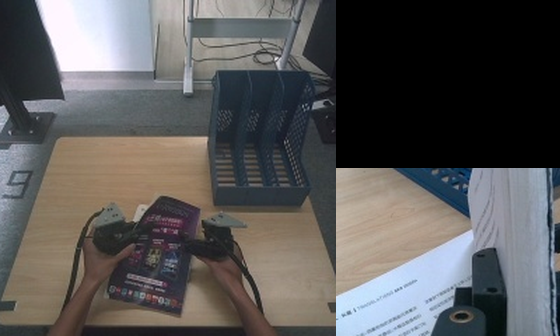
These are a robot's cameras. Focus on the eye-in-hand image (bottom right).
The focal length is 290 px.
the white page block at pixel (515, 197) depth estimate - 2.9 inches
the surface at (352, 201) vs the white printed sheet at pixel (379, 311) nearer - The white printed sheet at pixel (379, 311)
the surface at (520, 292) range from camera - 2.9 inches
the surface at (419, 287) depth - 9.6 inches
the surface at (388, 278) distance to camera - 9.9 inches
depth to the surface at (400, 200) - 14.0 inches
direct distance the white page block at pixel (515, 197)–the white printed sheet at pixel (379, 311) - 7.0 inches
